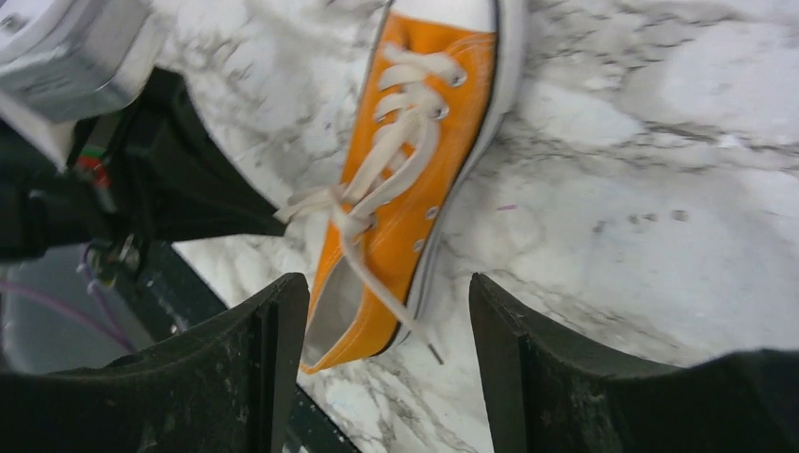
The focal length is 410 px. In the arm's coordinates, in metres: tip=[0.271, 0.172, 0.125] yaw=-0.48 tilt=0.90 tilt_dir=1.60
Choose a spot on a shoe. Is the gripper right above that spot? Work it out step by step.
Shoe: pixel (448, 57)
Going straight down, the gripper lands at: (491, 241)
Offset right in the picture ≈ -0.005 m
Offset up in the picture ≈ 0.093 m
Picture right, in the arm's axes = (cos(yaw), sin(yaw)) = (cos(-0.48), sin(-0.48)) = (0.887, -0.462)
Picture up, in the arm's axes = (-sin(yaw), cos(yaw)) = (0.462, 0.887)
Move = offset right × picture right + offset up × picture up = -0.005 × (0.887, -0.462) + 0.093 × (0.462, 0.887) = (0.039, 0.085) m
Goal = tip + move = (0.271, 0.172) + (0.039, 0.085) = (0.310, 0.257) m
Length of the move = √(0.039² + 0.085²) = 0.094 m
Lined up (within 0.02 m)? 0.094 ≥ 0.02, so no
